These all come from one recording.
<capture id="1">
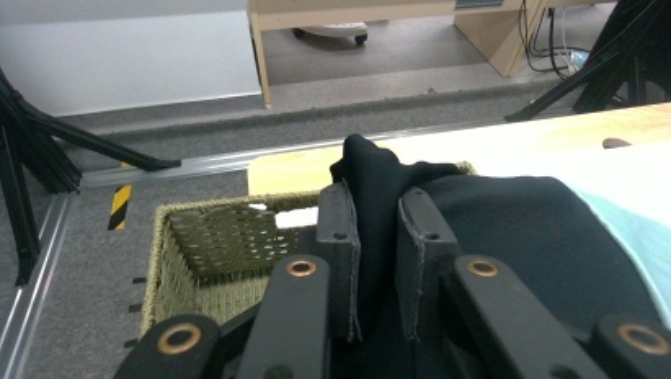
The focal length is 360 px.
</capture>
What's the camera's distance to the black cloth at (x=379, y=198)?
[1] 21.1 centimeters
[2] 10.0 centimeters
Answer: 2
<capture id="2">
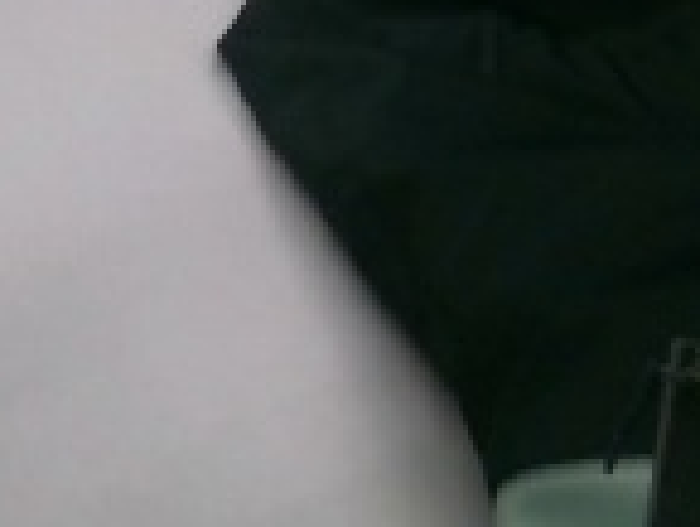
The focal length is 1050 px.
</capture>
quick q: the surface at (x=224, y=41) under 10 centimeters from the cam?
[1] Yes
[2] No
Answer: 2
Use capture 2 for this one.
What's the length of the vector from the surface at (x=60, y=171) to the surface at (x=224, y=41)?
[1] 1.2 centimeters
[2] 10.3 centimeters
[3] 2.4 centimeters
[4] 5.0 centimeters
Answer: 4
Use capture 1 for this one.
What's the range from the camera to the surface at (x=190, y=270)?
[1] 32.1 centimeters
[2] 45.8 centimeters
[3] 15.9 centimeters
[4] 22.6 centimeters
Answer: 1
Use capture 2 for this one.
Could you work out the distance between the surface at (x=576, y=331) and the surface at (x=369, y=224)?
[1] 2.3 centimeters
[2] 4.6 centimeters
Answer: 2
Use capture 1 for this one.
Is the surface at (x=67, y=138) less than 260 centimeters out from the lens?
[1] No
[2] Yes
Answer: 2
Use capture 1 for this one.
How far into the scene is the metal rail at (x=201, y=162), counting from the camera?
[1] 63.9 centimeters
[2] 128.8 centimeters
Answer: 2
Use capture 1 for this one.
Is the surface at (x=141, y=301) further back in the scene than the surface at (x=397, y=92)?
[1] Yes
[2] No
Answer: 2
